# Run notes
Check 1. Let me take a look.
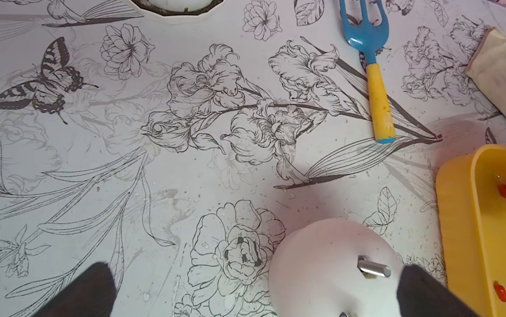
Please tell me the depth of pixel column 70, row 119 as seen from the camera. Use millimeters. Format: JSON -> {"result_mm": 293}
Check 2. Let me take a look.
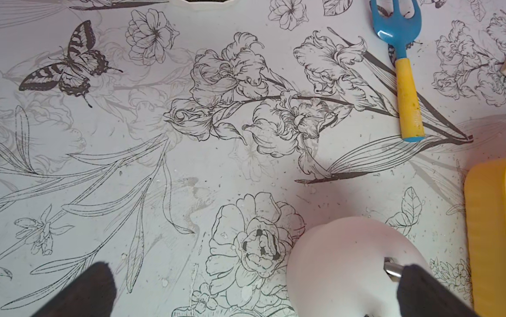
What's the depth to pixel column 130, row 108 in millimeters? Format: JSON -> {"result_mm": 299}
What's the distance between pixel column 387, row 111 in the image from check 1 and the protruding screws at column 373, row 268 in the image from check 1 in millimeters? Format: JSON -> {"result_mm": 216}
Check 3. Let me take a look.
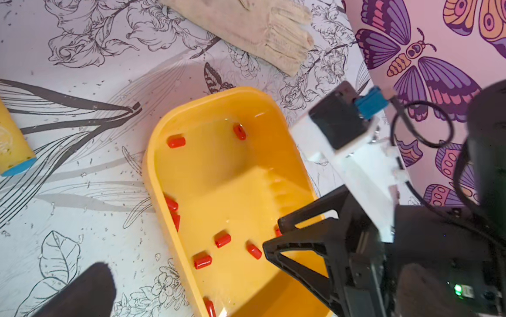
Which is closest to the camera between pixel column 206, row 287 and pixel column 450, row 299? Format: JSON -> {"result": "pixel column 450, row 299"}
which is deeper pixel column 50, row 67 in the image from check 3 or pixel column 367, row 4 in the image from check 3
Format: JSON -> {"result": "pixel column 367, row 4 in the image from check 3"}
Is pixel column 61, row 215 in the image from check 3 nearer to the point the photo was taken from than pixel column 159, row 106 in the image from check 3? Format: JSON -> {"result": true}
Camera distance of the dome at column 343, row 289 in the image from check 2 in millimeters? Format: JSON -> {"result_mm": 229}
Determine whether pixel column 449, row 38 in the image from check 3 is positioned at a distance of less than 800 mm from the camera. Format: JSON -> {"result": true}
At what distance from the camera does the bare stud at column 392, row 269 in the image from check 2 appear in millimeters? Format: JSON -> {"result_mm": 223}
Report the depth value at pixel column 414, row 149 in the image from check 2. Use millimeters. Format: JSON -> {"result_mm": 379}
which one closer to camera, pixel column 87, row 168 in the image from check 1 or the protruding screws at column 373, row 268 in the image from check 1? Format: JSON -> {"result": "protruding screws at column 373, row 268 in the image from check 1"}
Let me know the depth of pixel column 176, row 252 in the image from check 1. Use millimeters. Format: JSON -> {"result_mm": 305}
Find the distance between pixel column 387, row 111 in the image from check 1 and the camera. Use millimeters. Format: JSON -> {"result_mm": 376}
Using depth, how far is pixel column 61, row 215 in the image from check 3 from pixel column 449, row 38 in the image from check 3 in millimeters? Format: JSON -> {"result_mm": 627}
